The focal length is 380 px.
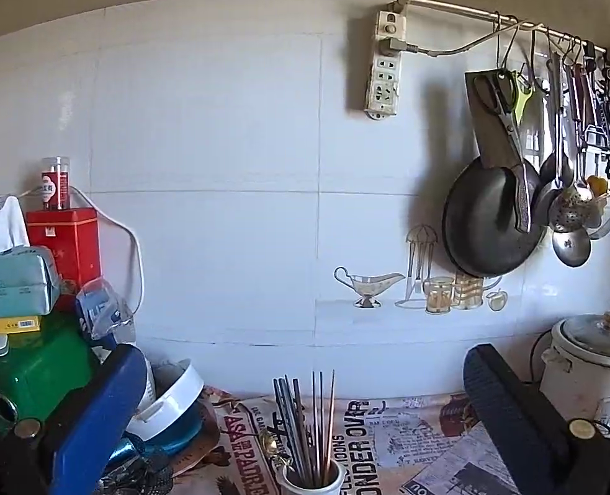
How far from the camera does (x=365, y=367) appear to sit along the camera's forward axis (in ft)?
2.396

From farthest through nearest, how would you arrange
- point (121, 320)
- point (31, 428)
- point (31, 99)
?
point (31, 99) → point (121, 320) → point (31, 428)

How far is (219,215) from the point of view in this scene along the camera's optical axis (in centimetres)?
66.8

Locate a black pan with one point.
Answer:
[488,225]

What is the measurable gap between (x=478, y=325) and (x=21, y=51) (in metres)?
1.164

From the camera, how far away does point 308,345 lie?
2.354 feet

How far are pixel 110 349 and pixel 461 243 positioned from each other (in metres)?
0.608

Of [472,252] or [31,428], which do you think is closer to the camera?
[31,428]

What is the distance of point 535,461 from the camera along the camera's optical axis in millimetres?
68

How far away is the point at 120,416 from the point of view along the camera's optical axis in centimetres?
9.7

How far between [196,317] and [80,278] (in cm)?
23.2

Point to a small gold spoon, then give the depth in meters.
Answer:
[271, 442], 0.654 meters

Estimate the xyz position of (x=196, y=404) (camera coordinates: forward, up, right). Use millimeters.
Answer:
(639, -288, -199)

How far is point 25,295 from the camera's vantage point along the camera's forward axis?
0.475 m

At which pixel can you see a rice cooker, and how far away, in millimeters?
(594,367), 523 millimeters

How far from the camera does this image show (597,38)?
0.545m

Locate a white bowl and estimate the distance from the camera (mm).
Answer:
[175, 398], 544 mm

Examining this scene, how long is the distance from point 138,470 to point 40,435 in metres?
0.547

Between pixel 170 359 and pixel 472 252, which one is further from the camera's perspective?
pixel 170 359

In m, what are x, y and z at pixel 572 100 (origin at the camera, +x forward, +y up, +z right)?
(0.556, 0.278, 0.510)

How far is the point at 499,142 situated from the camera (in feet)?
1.883
